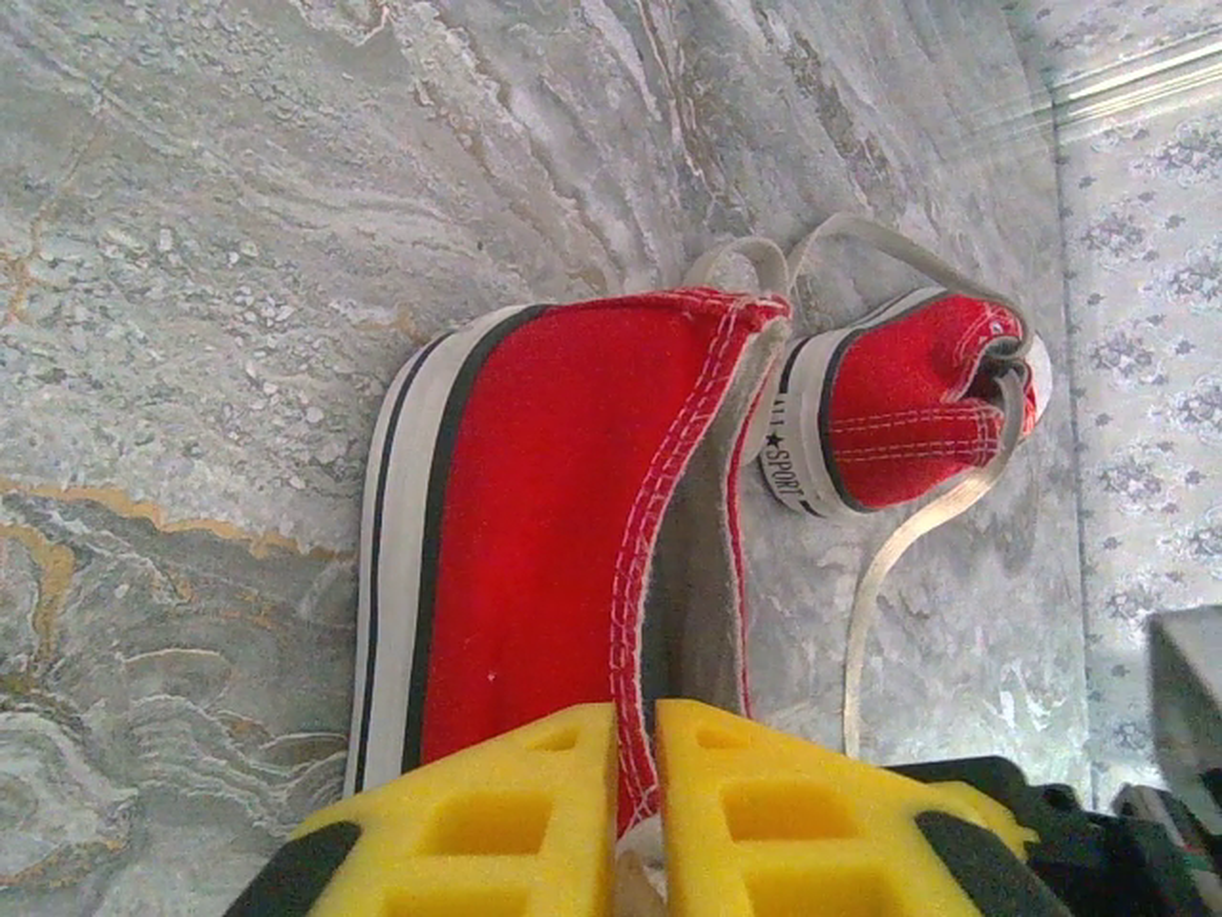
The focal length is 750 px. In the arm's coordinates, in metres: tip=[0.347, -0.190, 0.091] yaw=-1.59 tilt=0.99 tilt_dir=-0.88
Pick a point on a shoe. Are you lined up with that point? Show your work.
Shoe: pixel (548, 434)
Spot straight below the gripper: (426, 698)
Gap right in the picture ≈ 0.011 m
Gap up in the picture ≈ 0.043 m
Picture right, in the arm's axes = (cos(yaw), sin(yaw)) = (cos(-1.59), sin(-1.59)) = (-0.019, -1.000)
Picture up, in the arm's axes = (-sin(yaw), cos(yaw)) = (1.000, -0.019)
Move = gap right · picture right + gap up · picture up = 0.011 · (-0.019, -1.000) + 0.043 · (1.000, -0.019) = (0.043, -0.012) m
New position = tip + move = (0.347, -0.190) + (0.043, -0.012) = (0.390, -0.202) m
Distance to move = √(0.043² + (-0.012)²) = 0.045 m
Lined up (within 0.02 m)? 0.045 ≥ 0.02, so no
